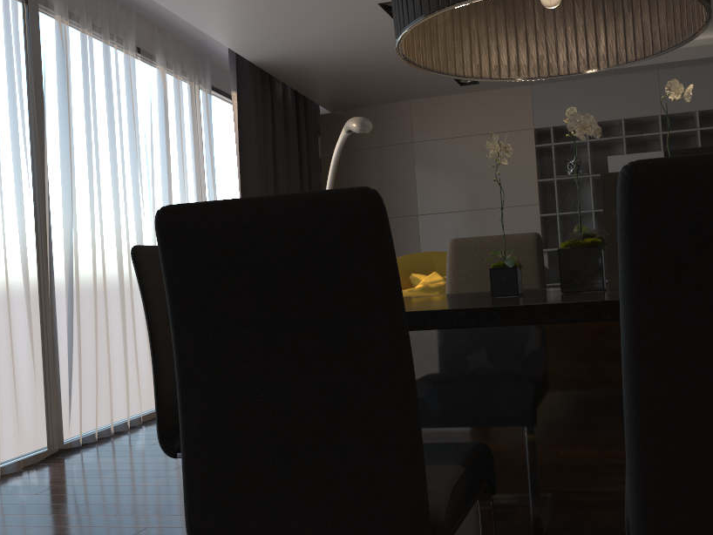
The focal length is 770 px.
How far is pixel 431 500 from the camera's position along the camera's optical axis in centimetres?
123

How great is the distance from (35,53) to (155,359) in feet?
9.37

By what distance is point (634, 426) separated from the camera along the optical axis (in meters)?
1.02

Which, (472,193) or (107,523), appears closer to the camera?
(107,523)

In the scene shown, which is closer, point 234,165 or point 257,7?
point 257,7

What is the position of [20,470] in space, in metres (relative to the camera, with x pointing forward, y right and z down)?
(3.99, -1.61, 0.98)

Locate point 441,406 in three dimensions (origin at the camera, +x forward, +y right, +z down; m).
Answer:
(1.99, 0.22, 0.36)

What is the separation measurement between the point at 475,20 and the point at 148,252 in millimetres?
1082

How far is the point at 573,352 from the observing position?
6.13ft

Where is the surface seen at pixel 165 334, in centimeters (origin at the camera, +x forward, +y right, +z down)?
(215, -51, 18)

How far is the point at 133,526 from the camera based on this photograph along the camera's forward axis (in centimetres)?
289

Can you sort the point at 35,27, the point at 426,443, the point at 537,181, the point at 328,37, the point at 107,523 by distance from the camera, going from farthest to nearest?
the point at 537,181
the point at 328,37
the point at 35,27
the point at 107,523
the point at 426,443

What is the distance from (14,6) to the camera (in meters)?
4.14

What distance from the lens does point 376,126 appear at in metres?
7.47

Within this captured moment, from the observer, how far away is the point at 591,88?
21.9ft

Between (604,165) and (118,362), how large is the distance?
4.58 meters

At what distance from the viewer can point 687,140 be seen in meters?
6.72

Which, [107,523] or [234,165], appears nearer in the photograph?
[107,523]

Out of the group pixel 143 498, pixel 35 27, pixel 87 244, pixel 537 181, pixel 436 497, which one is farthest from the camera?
pixel 537 181

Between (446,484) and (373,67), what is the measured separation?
5.23 metres

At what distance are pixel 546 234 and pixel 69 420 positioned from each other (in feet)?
14.8

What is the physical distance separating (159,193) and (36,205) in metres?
1.29

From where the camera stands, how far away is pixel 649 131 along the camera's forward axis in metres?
6.83
